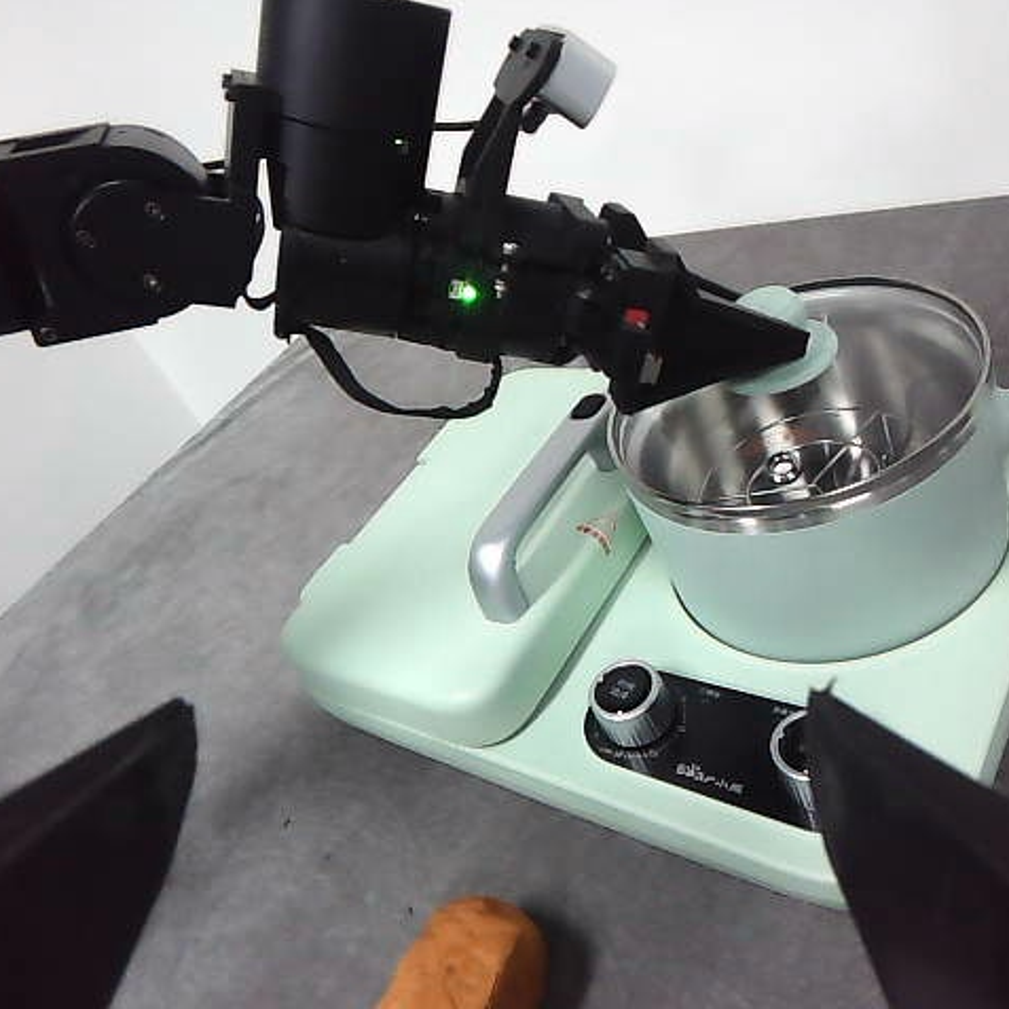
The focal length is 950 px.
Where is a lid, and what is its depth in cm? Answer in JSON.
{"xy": [766, 453], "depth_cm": 40.4}
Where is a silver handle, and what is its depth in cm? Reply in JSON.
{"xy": [493, 574], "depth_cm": 44.7}
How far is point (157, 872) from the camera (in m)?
0.111
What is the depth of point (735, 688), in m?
0.414
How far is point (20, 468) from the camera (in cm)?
152.6
